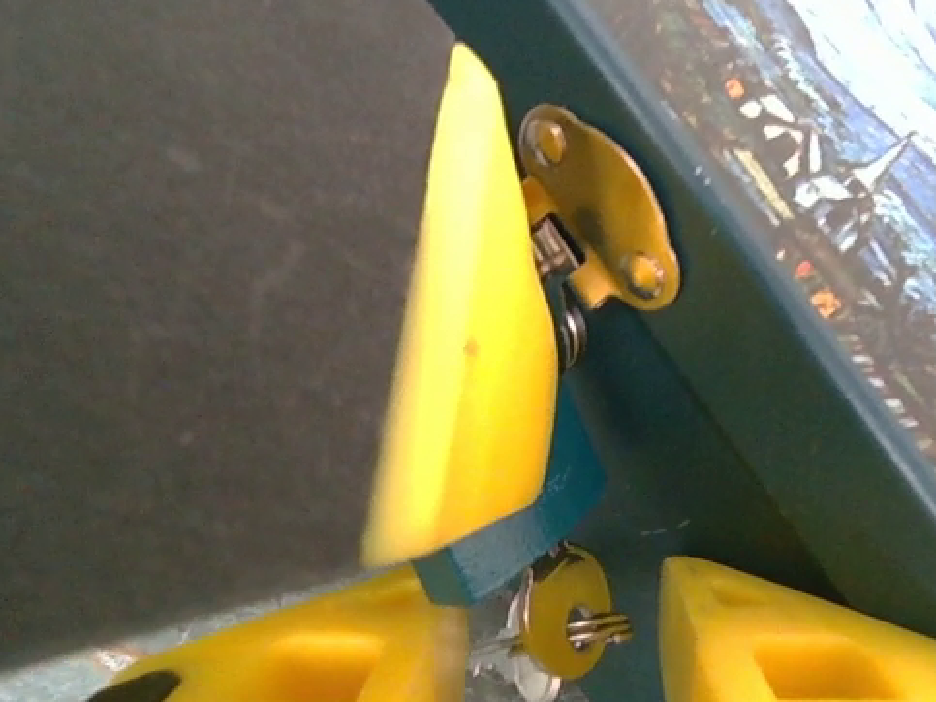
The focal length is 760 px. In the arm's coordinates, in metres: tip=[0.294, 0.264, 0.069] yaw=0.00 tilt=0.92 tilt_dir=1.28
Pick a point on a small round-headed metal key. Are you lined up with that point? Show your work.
Small round-headed metal key: at (568, 627)
Going straight down, the gripper lands at: (569, 593)
Offset right in the picture ≈ -0.002 m
Offset up in the picture ≈ -0.004 m
Picture right, in the arm's axes = (cos(yaw), sin(yaw)) = (cos(0.00), sin(0.00)) = (1.000, 0.000)
Picture up, in the arm's axes = (-sin(yaw), cos(yaw)) = (0.000, 1.000)
Move = offset right × picture right + offset up × picture up = -0.002 × (1.000, 0.000) + (-0.004) × (0.000, 1.000) = (-0.002, -0.004) m
Target = tip + move = (0.294, 0.264) + (-0.002, -0.004) = (0.292, 0.260) m
Distance to move = √((-0.002)² + (-0.004)²) = 0.004 m
Lined up (within 0.02 m)? 0.004 < 0.02, so yes
